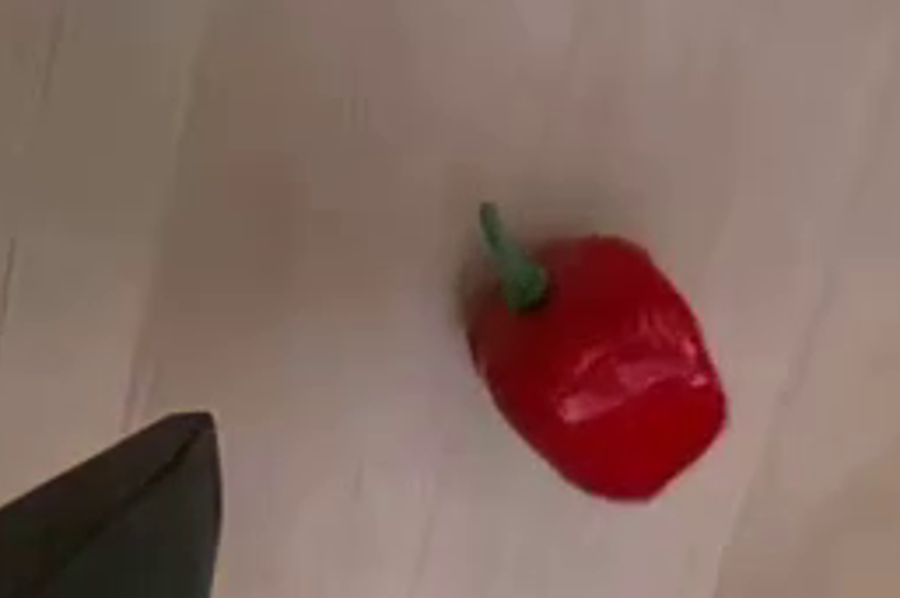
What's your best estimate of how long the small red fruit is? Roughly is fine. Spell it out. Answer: Four centimetres.
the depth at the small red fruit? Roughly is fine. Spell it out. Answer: Fifteen centimetres.
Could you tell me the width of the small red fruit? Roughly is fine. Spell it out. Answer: Three centimetres.
